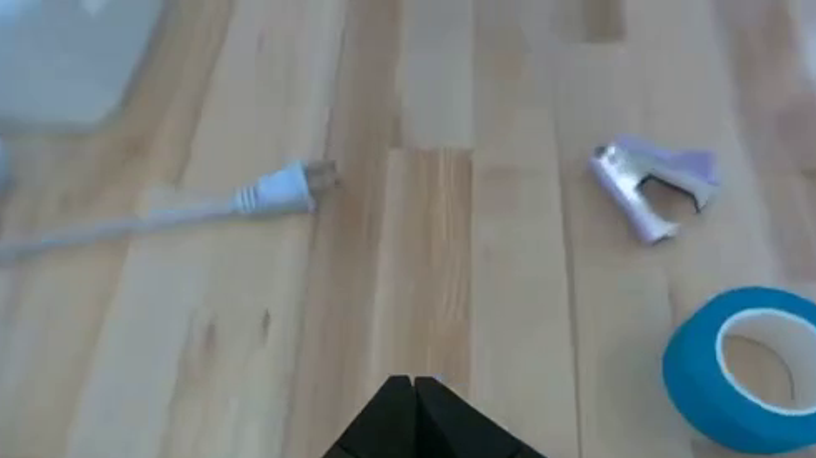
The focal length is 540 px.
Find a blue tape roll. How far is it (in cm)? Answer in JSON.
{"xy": [766, 315], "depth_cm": 20.9}
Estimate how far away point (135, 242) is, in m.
0.279
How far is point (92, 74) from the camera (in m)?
0.297
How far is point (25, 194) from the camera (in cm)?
30.0
